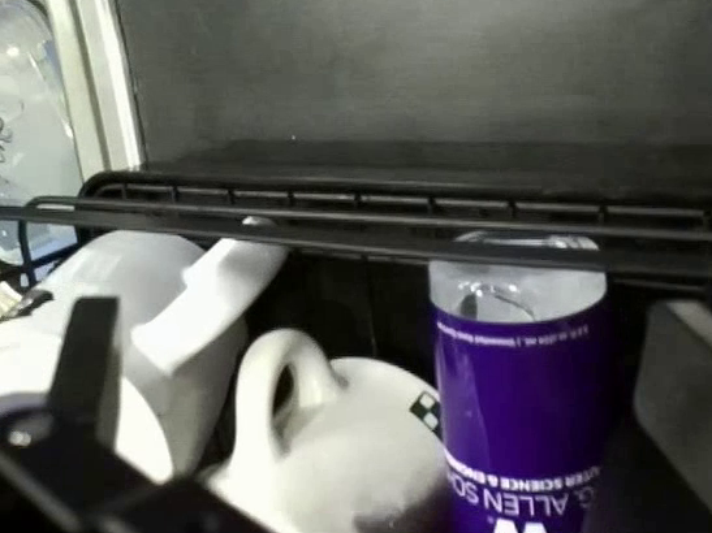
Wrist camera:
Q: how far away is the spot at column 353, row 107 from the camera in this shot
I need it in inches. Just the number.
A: 15
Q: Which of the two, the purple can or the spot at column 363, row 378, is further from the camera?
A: spot at column 363, row 378
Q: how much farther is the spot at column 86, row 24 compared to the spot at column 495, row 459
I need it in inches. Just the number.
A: 5
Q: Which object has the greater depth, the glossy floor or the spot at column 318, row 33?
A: Not in frame.
